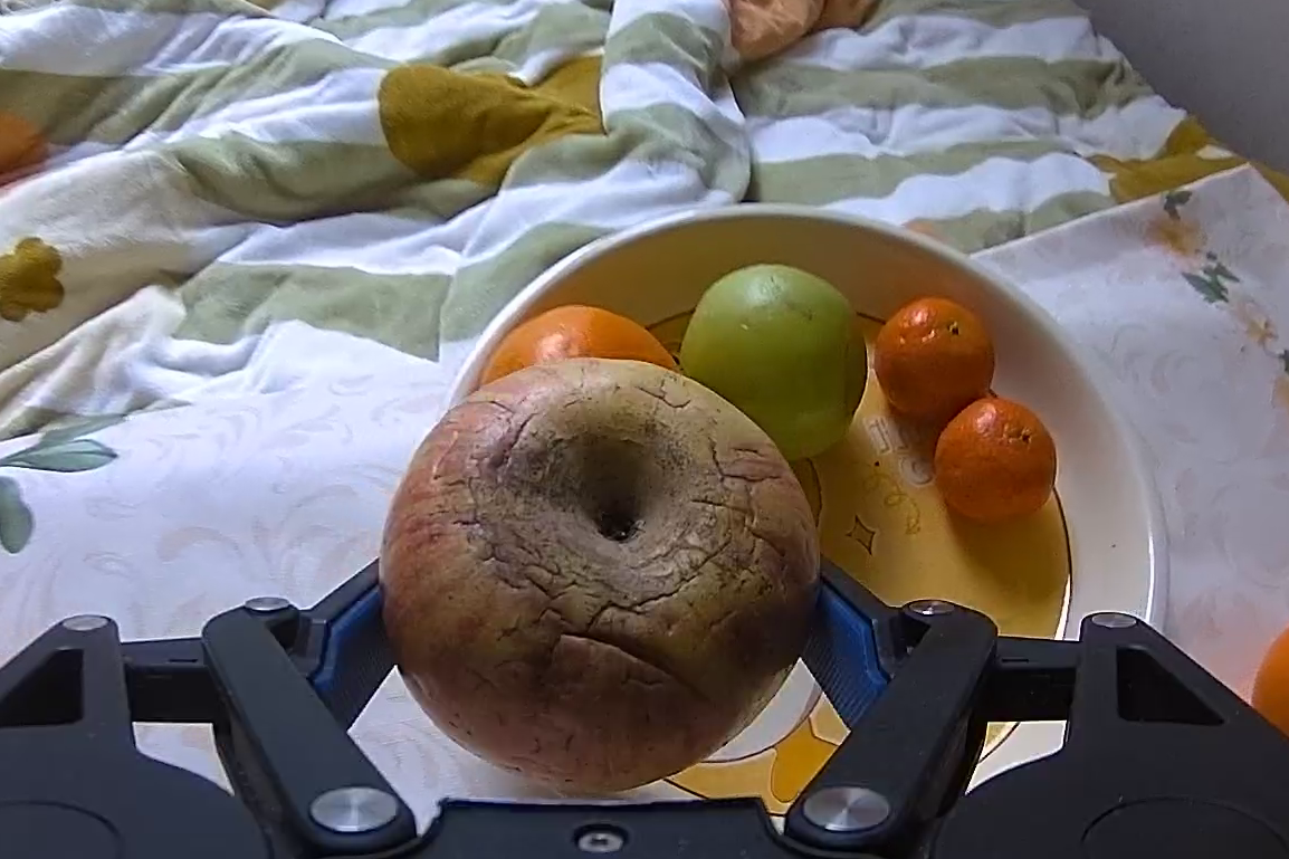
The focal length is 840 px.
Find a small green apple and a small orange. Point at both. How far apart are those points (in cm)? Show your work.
Small green apple: pixel (771, 339), depth ~ 20.6 cm
Small orange: pixel (994, 455), depth ~ 20.4 cm
Difference across the image ~ 6.9 cm
Depth difference = 20.6 - 20.4 = 0.2 cm
Distance = sqrt(difference across the image**2 + depth difference**2) = sqrt(6.9**2 + 0.2**2) = 6.9 cm
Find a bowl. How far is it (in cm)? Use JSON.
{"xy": [1094, 550], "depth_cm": 20.2}
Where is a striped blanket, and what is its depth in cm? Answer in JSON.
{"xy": [263, 152], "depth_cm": 56.2}
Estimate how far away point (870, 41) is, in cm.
72.6
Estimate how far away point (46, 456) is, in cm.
24.5
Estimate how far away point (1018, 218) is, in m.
0.51
